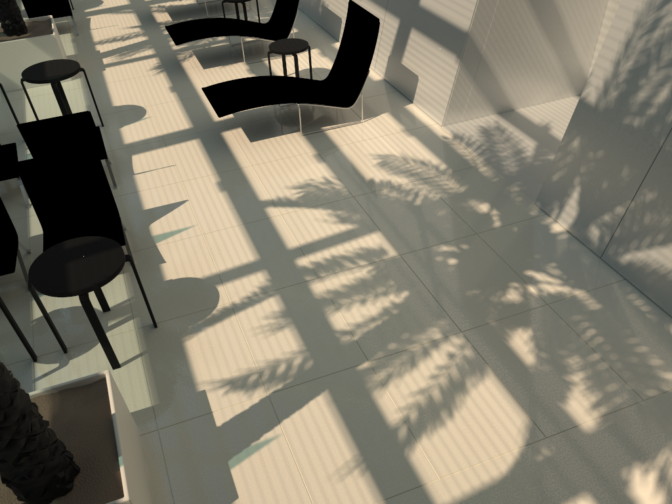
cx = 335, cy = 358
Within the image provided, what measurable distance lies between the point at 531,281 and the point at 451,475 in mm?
2168

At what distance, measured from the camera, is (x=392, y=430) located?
4.00 meters

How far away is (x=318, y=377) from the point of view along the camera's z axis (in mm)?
4363

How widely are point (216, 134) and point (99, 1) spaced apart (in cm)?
696

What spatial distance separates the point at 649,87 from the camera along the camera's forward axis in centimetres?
455

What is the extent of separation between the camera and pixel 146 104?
799 centimetres

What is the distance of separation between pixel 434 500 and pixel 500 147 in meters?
4.77

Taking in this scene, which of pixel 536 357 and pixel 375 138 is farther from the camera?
pixel 375 138

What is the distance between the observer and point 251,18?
10.4 metres

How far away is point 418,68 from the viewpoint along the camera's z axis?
24.4ft

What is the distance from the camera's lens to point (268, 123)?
742cm

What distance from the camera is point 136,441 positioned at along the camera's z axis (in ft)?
12.5

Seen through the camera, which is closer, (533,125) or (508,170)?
(508,170)

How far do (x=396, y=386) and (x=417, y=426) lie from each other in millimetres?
389

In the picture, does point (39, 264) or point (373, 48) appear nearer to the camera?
point (39, 264)

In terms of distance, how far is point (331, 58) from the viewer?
8902mm

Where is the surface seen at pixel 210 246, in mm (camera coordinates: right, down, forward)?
(-1229, -1096, 5595)

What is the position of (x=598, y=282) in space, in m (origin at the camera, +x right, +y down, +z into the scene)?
(2.29, -0.66, 4.98)

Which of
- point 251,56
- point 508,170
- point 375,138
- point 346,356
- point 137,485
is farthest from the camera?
point 251,56

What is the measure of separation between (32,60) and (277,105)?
3.79 m

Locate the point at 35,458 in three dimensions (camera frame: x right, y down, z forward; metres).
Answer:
(-1.47, 0.49, 2.79)

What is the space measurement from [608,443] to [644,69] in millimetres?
3034

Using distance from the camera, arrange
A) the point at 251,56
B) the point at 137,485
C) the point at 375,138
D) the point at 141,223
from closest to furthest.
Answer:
1. the point at 137,485
2. the point at 141,223
3. the point at 375,138
4. the point at 251,56
